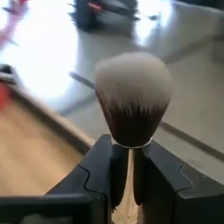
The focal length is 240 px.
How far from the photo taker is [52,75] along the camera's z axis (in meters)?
2.369

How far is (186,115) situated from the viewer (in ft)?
6.380

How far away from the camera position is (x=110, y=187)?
0.253 feet

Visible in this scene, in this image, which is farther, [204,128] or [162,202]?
[204,128]

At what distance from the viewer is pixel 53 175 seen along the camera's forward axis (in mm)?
401

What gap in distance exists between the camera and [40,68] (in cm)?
248.8

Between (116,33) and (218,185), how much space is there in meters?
3.559

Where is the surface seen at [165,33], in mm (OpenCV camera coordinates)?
(787, -1182, 3514)

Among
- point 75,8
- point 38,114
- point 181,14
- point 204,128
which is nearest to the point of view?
point 38,114

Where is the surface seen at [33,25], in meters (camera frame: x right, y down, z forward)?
(-1.232, -1.367, 3.625)

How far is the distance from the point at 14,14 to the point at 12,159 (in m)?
0.316

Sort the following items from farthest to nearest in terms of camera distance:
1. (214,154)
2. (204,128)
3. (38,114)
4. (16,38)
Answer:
1. (16,38)
2. (204,128)
3. (214,154)
4. (38,114)

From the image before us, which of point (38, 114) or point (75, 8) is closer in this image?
point (38, 114)

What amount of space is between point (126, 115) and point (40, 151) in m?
0.400

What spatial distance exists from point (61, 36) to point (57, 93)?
4.889ft

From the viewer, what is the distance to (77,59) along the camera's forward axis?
2.680 meters

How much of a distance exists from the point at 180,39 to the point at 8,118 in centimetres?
321.8

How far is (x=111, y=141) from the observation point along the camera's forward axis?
0.313 feet

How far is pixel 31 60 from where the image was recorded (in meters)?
2.640

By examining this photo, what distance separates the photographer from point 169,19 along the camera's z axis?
404.3cm

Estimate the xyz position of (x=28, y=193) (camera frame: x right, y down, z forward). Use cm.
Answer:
(-13.2, 12.9, 37.1)

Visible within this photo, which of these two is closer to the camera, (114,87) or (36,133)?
(114,87)

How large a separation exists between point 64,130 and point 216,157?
4.594 ft
